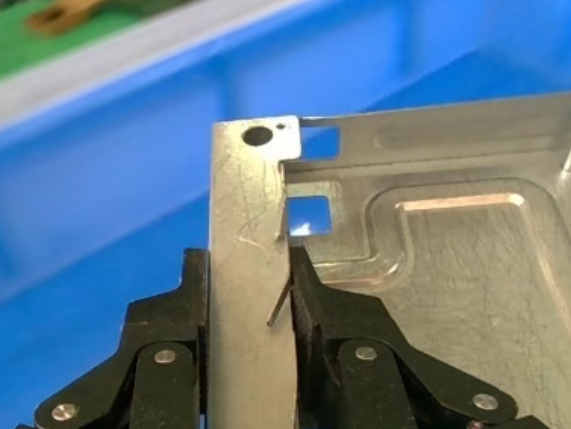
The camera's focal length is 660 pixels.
The photo places the point at [261, 320] at a depth of 15.3 cm.
Of the point at [3, 185] and the point at [153, 190], the shallower in depth is the point at [3, 185].
The offset in depth of the point at [312, 67] relative to the point at [44, 281] is 6.0 cm.
In camera coordinates, the point at [18, 382] has a depth of 24.8 cm.
Along the camera's viewing axis, the point at [185, 199] is 32.9 cm out.
